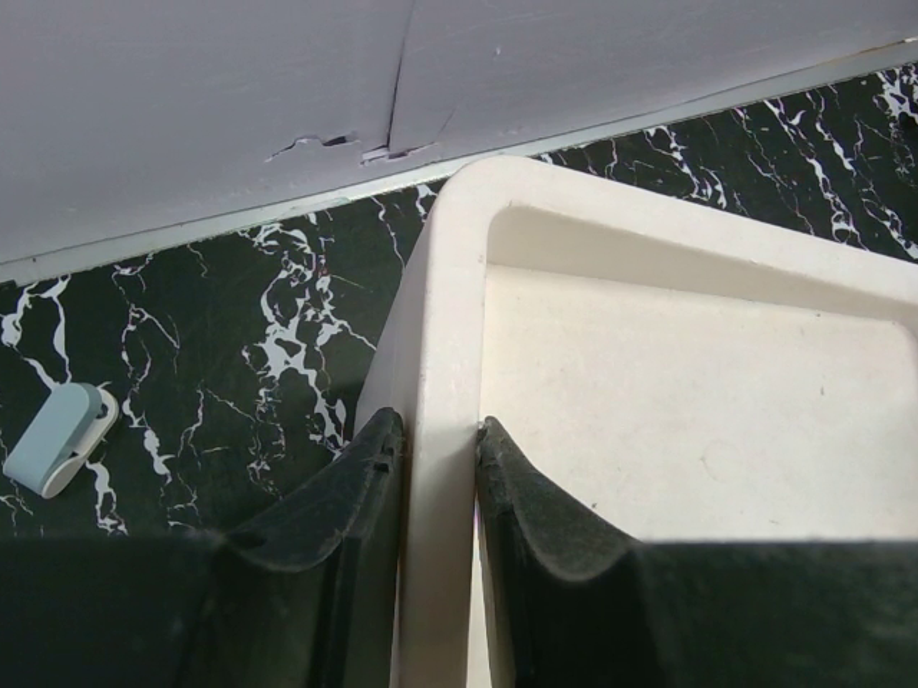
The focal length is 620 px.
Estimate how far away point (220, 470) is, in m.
0.381
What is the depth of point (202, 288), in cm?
40.7
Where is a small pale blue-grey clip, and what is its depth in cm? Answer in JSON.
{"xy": [78, 414], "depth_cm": 34.0}
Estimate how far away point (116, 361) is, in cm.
38.5
